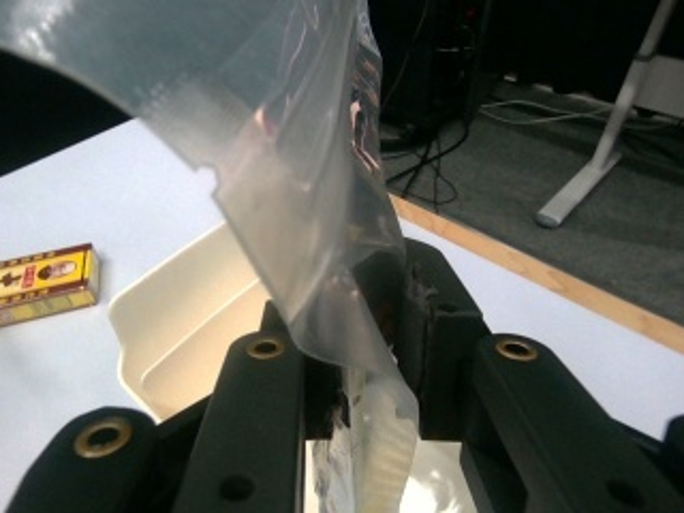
measured depth of the surface at (161, 353): 12.4 inches
the surface at (30, 182) distance to camera: 20.8 inches
the surface at (462, 137) camera depth: 70.2 inches
larger camera distance the surface at (670, 300) or the surface at (475, 405): the surface at (670, 300)
nearer the camera, the surface at (56, 122) or the surface at (105, 167): the surface at (105, 167)
direct distance the surface at (56, 122)–the surface at (475, 405): 48.5 inches
